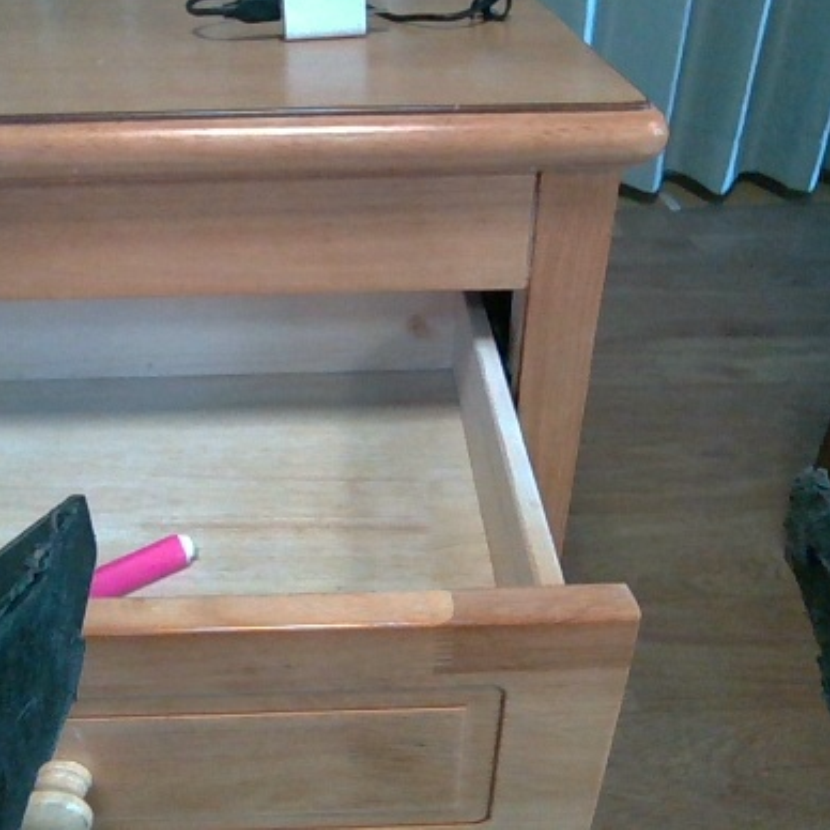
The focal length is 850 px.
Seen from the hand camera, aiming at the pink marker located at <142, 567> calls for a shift down.
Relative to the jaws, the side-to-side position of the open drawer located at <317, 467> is 3.1 cm to the left.
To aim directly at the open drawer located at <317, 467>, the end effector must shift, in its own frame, down.
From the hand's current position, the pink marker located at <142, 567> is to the left.
